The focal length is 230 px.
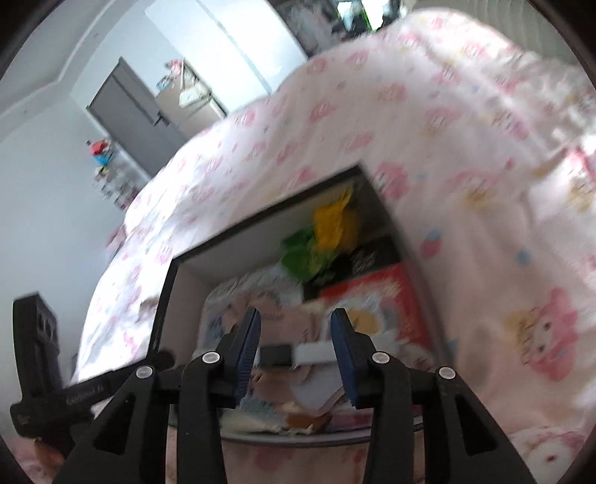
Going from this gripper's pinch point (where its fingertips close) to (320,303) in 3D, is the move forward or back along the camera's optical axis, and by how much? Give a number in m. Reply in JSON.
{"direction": "forward", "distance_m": 0.090}

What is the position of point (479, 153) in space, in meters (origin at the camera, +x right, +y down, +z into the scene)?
(0.277, -0.151, 0.234)

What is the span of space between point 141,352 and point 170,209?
0.541m

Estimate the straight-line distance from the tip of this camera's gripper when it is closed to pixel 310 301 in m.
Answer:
0.110

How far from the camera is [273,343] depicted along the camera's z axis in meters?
0.194

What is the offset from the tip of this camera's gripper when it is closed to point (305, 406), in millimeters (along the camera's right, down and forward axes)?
(8, 86, 27)

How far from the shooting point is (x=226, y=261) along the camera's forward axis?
1.058 ft

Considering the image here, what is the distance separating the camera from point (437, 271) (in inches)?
8.07

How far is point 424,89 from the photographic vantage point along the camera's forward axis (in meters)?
0.366

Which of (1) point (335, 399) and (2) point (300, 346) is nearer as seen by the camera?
(1) point (335, 399)

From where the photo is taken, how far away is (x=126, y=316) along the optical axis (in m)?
0.484

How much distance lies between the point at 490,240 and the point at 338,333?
0.214 metres

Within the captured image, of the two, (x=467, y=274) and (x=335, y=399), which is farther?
(x=467, y=274)

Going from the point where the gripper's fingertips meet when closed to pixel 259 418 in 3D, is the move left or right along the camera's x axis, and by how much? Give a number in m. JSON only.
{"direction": "left", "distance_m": 0.035}

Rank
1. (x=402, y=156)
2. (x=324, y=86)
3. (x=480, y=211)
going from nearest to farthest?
(x=480, y=211), (x=402, y=156), (x=324, y=86)

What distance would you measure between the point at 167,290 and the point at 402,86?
0.676 m

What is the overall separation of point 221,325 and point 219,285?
0.089 metres

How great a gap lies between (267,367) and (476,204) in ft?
0.961

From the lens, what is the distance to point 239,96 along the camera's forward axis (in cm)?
148.5

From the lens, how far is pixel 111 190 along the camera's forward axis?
6.137 ft

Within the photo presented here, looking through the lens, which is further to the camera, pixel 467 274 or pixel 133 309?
pixel 133 309

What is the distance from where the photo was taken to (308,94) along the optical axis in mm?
589

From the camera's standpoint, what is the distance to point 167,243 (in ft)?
1.790

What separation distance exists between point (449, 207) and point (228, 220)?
40.0cm

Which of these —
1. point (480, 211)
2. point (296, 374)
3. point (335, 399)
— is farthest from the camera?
point (480, 211)

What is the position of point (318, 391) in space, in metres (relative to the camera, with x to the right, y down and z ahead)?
(0.018, 0.107, 0.157)

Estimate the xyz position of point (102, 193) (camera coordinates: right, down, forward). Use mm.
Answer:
(-2130, -680, 1807)
